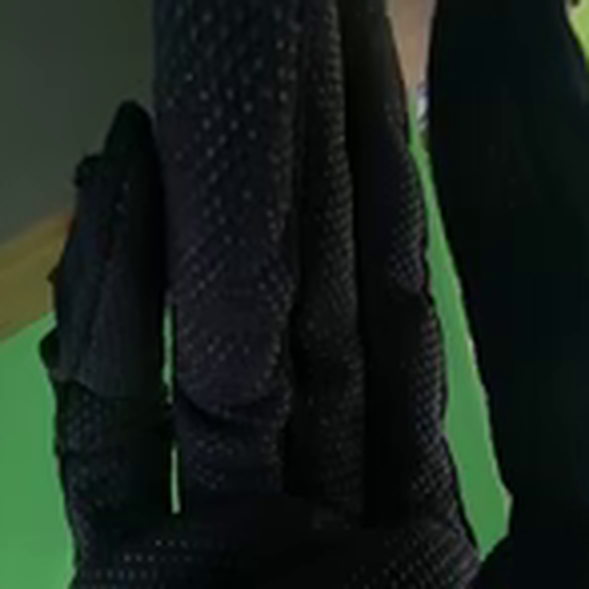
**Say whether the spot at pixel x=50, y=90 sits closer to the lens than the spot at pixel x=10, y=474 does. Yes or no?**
Yes.

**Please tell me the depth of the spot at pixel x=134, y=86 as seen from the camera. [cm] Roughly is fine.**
22 cm.

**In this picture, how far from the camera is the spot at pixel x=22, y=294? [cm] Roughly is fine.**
32 cm.

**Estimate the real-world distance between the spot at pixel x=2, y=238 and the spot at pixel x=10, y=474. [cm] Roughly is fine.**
105 cm.

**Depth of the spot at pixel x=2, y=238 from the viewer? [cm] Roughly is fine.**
25 cm.

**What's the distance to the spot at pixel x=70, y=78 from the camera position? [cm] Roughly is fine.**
19 cm.

